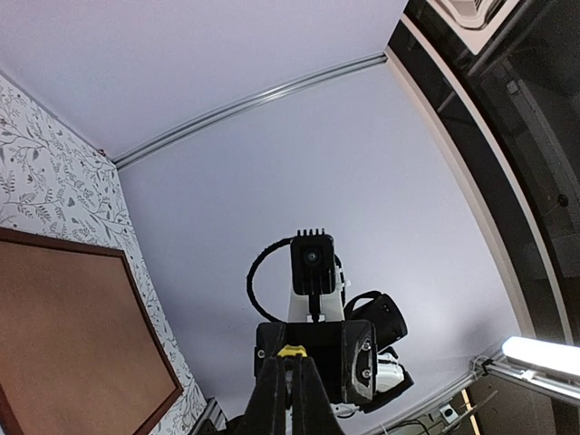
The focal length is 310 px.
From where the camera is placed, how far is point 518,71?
1700 mm

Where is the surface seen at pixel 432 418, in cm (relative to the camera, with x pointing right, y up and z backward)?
(41.8, -58.8, -68.6)

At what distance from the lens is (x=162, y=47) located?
547 mm

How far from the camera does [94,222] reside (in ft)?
1.828

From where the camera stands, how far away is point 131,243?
711 millimetres

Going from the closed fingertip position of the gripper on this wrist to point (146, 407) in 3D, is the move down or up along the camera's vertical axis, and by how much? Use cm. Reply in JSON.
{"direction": "down", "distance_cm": 27.6}

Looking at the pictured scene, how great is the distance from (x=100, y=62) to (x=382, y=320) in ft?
2.151

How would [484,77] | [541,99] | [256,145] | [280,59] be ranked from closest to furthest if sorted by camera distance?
[280,59] < [256,145] < [541,99] < [484,77]

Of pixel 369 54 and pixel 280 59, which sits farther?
pixel 369 54

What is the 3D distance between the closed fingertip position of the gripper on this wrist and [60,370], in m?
0.366

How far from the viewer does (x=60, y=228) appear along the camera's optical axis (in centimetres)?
42.5

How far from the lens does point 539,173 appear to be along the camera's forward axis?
186.6 cm

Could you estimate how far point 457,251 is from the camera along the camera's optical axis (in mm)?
814

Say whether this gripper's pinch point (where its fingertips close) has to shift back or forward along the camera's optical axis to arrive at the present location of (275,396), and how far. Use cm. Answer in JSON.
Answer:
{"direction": "back", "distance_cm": 2.4}

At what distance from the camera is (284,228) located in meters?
0.821

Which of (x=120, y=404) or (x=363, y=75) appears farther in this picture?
(x=363, y=75)

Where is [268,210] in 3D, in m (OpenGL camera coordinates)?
(-0.050, 0.007, -0.831)

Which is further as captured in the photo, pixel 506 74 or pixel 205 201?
pixel 506 74

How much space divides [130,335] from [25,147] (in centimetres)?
38.5

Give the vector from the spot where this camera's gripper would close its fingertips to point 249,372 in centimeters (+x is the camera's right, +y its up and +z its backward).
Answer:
(-9.9, -36.8, -64.4)

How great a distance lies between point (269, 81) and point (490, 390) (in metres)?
3.816

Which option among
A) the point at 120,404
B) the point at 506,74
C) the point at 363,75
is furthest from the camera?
the point at 506,74

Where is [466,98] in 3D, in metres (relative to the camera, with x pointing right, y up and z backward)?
(1.308, 0.840, -1.895)

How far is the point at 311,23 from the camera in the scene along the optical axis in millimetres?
671

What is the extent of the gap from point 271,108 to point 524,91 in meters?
2.078

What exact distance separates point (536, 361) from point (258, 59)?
1007 mm

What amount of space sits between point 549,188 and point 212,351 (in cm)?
254.1
